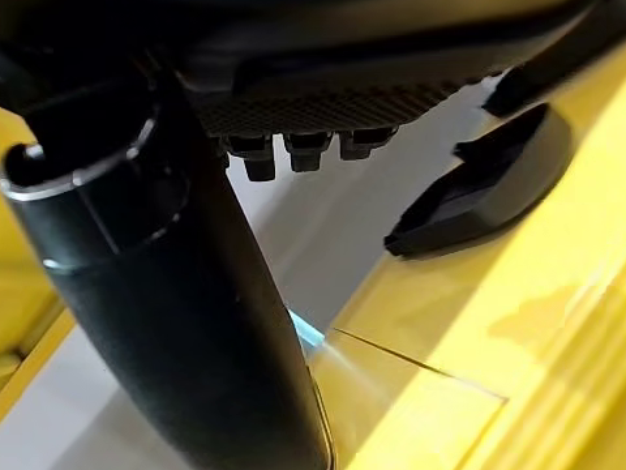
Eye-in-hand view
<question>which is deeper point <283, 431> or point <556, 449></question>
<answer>Point <556, 449>.</answer>
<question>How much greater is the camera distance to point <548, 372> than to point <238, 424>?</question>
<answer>Approx. 11.9 centimetres.</answer>
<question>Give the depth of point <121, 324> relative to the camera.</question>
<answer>Approx. 5.0 centimetres.</answer>
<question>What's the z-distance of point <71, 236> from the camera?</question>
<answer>Approx. 4.5 centimetres.</answer>
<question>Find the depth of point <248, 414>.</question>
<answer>Approx. 6.2 centimetres.</answer>
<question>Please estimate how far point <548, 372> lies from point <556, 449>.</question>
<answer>Approx. 3.3 centimetres.</answer>
